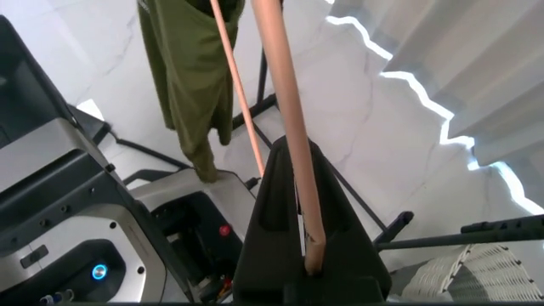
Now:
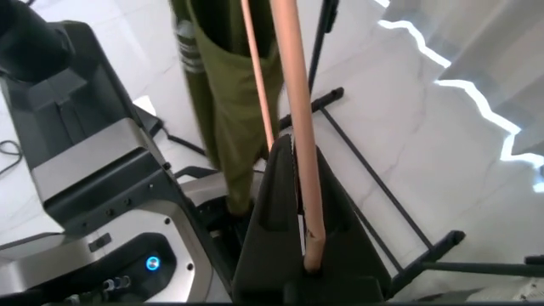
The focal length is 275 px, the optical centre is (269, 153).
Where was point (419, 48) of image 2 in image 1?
[364, 42]
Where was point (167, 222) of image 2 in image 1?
[112, 226]
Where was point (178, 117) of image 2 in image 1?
[126, 118]
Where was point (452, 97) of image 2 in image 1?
[395, 88]
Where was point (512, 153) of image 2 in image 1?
[449, 137]
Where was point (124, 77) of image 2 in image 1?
[62, 79]
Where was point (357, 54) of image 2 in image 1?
[307, 50]
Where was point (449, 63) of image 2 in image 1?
[391, 56]
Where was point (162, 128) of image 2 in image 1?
[110, 132]
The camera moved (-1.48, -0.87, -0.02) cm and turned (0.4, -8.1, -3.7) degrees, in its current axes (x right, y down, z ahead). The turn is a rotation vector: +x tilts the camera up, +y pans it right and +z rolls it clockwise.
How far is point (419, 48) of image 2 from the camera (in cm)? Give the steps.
Same point in image 1: (364, 42)
Lens distortion: small
Corrected for the turn = (364, 42) rotated by (-0.4, 8.1, 3.7) degrees = (417, 45)
Shift in y = 45 − 48 = -3 px, too small to triangulate
Estimated depth ≈ 130.8 cm
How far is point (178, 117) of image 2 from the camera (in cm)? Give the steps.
Same point in image 1: (126, 118)
Lens distortion: small
Corrected for the turn = (126, 118) rotated by (-0.4, 8.1, 3.7) degrees = (175, 115)
Shift in x = 175 − 178 = -3 px, too small to triangulate
Estimated depth ≈ 120.5 cm
